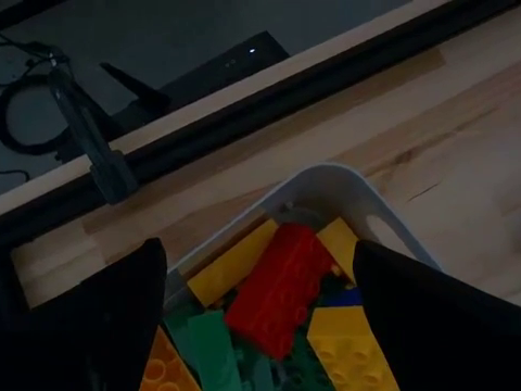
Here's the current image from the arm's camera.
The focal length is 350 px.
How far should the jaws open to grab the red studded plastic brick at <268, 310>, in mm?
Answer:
Around 34 mm
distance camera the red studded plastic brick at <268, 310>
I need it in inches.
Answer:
Around 7 in
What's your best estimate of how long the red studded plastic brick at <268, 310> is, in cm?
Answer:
Around 6 cm
